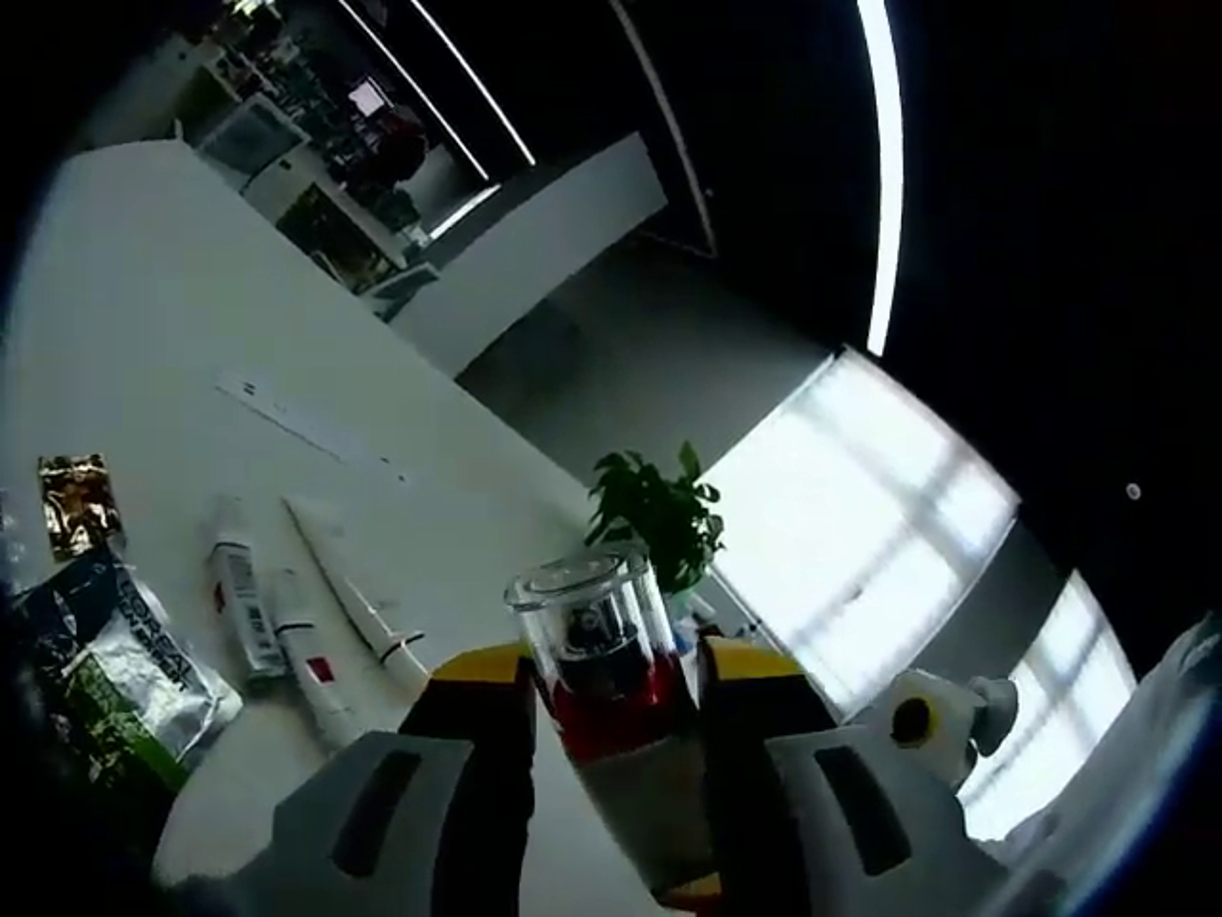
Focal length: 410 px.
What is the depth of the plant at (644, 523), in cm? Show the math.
Physical size ≈ 29.7 cm
Edges: (591, 531), (714, 514)
Size in pixels = √((714 - 591)² + (531 - 514)²) = 124 px
Distance = focal length × physical size / size in pixels = 410 × 29.7 / 124 = 98.2 cm
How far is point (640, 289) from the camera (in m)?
3.61
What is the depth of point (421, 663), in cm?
23.7
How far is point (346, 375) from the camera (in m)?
0.49
